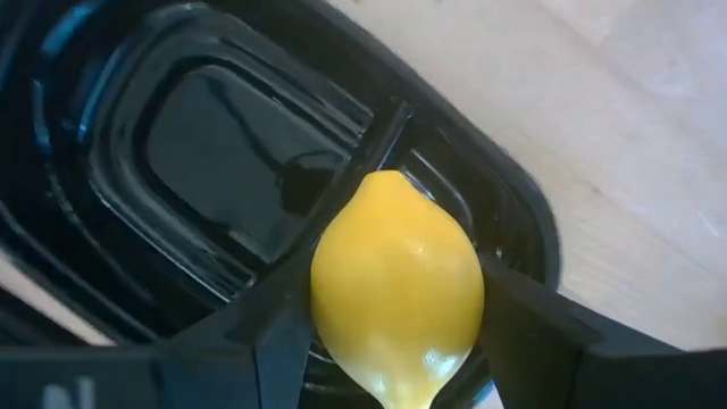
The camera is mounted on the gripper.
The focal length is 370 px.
<question>Taking the yellow lemon at (398, 288) as the reference, how far behind it is the surface at (434, 57) in depth?</question>
<answer>roughly 85 mm</answer>
<question>Give me the difference in range between the surface at (100, 189) and the surface at (425, 105), the first being farther.</question>
<answer>roughly 53 mm</answer>
<question>I'd like the distance from the camera to the surface at (492, 265).</question>
<answer>roughly 88 mm</answer>
<question>Which is the far one, the surface at (331, 150) or the surface at (360, 43)?</question>
<answer>the surface at (331, 150)</answer>
<question>I want to know how far the yellow lemon at (398, 288) is from the surface at (360, 43).</question>
<answer>roughly 86 mm</answer>
<question>Report the depth value at the surface at (91, 291).</question>
<answer>roughly 158 mm</answer>
<question>how far between the surface at (331, 150) and the surface at (434, 57)</question>
<answer>roughly 65 mm</answer>
